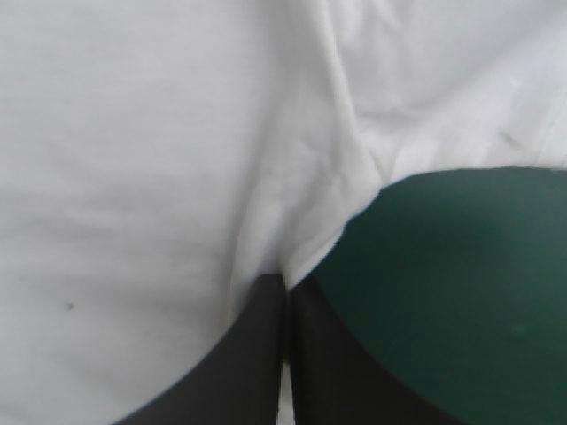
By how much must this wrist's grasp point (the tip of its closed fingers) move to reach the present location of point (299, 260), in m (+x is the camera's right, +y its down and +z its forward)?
(0.003, -0.013, 0.002)

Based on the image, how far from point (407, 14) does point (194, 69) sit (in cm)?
5.5

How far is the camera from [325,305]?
100 millimetres

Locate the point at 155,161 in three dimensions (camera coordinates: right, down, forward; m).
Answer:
(-0.035, -0.008, 0.121)

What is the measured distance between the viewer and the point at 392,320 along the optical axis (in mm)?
132

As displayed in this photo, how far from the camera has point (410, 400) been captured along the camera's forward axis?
0.216ft

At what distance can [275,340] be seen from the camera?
8.8 centimetres

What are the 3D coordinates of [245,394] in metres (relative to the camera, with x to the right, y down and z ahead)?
(-0.006, 0.031, 0.067)

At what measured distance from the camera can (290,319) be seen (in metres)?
0.109

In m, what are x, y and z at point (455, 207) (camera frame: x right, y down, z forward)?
(0.048, 0.004, 0.122)

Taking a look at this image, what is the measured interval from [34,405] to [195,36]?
13.3 centimetres

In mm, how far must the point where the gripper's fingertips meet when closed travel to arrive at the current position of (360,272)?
24

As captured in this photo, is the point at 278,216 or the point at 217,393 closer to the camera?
the point at 217,393

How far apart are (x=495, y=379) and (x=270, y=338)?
0.284 feet

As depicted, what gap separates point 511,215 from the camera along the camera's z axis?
0.396ft

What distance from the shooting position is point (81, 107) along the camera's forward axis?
0.119m

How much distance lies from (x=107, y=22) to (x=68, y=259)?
0.225 ft

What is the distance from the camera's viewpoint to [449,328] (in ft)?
0.430

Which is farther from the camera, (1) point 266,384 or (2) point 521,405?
(2) point 521,405

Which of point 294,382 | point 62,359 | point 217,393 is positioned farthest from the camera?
point 62,359

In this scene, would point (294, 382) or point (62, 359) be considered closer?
point (294, 382)

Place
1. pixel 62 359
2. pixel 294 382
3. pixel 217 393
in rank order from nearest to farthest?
pixel 217 393, pixel 294 382, pixel 62 359

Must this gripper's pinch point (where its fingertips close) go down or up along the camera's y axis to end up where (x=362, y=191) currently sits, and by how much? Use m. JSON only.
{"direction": "up", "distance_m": 0.032}

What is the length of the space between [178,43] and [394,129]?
0.060 m

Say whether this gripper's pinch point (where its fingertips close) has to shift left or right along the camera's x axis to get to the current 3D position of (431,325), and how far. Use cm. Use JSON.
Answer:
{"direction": "right", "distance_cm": 4.3}

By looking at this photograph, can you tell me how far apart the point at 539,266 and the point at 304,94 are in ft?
0.266

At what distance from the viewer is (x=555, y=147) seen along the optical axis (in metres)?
0.115
